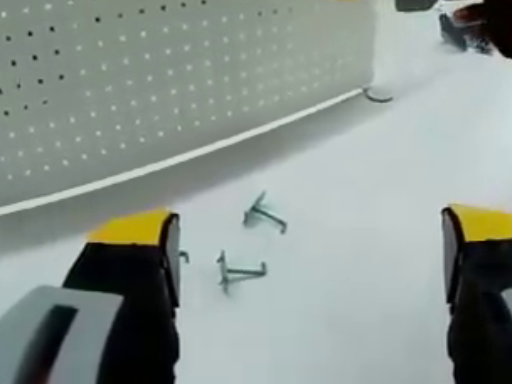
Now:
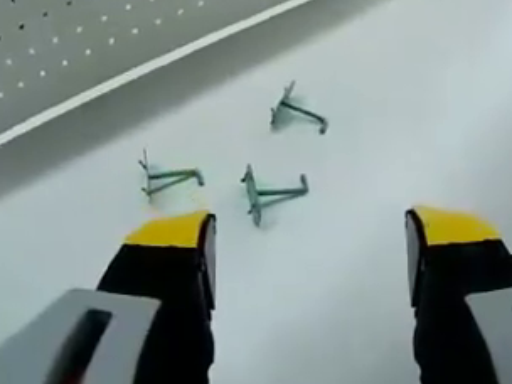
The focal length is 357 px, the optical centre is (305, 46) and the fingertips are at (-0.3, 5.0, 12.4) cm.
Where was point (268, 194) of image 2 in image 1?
[235, 272]
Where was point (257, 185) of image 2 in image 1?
[227, 265]
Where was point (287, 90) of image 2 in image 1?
[258, 197]
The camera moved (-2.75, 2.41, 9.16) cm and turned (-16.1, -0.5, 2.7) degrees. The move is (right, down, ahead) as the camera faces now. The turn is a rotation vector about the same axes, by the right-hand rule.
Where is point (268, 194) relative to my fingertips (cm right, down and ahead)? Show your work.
Match in image 1: (235, 272)
Lens distortion: too large to triangulate
Depth ≈ 22.5 cm
Right of the camera ≈ -2.5 cm
Down from the camera ≈ 9.9 cm
From the fingertips = (right, down, depth) - fingertips = (-2.5, 9.9, 22.5) - (-0.3, 5.0, 12.4) = (-2.2, 4.9, 10.1) cm
Between the fingers? no
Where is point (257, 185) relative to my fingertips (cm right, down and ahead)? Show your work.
Match in image 1: (227, 265)
Lens distortion: too large to triangulate
Depth ≈ 23.5 cm
Right of the camera ≈ -3.4 cm
Down from the camera ≈ 9.7 cm
From the fingertips = (right, down, depth) - fingertips = (-3.4, 9.7, 23.5) - (-0.3, 5.0, 12.4) = (-3.1, 4.7, 11.1) cm
Between the fingers? no
